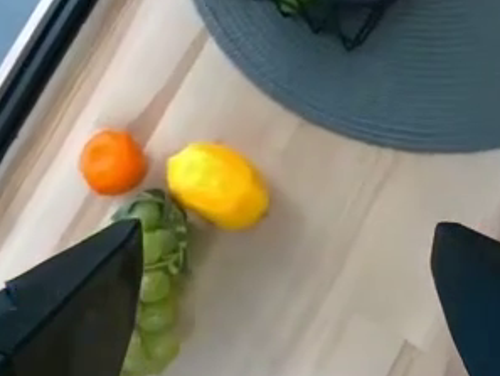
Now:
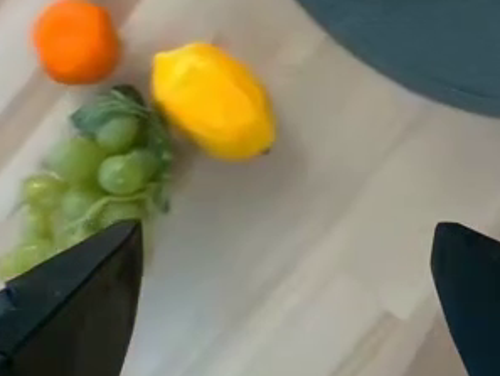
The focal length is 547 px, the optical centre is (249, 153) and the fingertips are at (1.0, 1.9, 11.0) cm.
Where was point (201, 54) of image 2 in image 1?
[200, 149]
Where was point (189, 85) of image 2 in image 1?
[191, 172]
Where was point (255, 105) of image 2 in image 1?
[246, 178]
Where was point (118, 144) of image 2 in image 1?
[144, 226]
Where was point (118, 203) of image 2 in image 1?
[147, 271]
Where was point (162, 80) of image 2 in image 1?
[173, 174]
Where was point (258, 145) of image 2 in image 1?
[255, 211]
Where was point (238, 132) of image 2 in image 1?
[235, 202]
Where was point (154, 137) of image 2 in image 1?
[168, 215]
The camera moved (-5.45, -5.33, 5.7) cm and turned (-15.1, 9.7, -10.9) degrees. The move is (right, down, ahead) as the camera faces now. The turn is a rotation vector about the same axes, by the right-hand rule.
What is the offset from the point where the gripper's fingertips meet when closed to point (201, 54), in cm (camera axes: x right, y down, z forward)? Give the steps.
In image 1: (200, 149)
Lens distortion: small
Corrected for the turn = (200, 149) rotated by (15.1, -9.7, 10.9) degrees = (116, -20)
Disparity in x = 116 - 201 = -85 px
Pixels from centre = 116 - 249 = -133 px
Depth = (focal length * move right - pixels from centre * move ahead) / disparity = (547 * (-5.45) - (-133) * 5.7) / (-85) = (-2981.15 - (-758.1)) / (-85) = -2223.05 / (-85) = 26.2 cm
Right of the camera = (x - centre x) * depth / focal length = (201 - 249) * 26.2 / 547 = -2.3 cm
Down from the camera = (y - centre y) * depth / focal length = (54 - 153) * 26.2 / 547 = -4.7 cm
Offset = (right, down, depth) - fingertips = (-2.3, -4.7, 26.2) - (1.0, 1.9, 11.0) = (-3.3, -6.6, 15.2) cm
Between the fingers? no
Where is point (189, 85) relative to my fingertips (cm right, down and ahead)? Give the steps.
In image 1: (191, 172)
Lens distortion: small
Corrected for the turn = (191, 172) rotated by (15.1, -9.7, 10.9) degrees = (103, 3)
Disparity in x = 103 - 189 = -86 px
Pixels from centre = 103 - 249 = -146 px
Depth = (focal length * move right - pixels from centre * move ahead) / disparity = (547 * (-5.45) - (-146) * 5.7) / (-86) = (-2981.15 - (-832.2)) / (-86) = -2148.95 / (-86) = 25.0 cm
Right of the camera = (x - centre x) * depth / focal length = (189 - 249) * 25.0 / 547 = -2.7 cm
Down from the camera = (y - centre y) * depth / focal length = (85 - 153) * 25.0 / 547 = -3.1 cm
Offset = (right, down, depth) - fingertips = (-2.7, -3.1, 25.0) - (1.0, 1.9, 11.0) = (-3.7, -5.0, 14.0) cm
Between the fingers? no
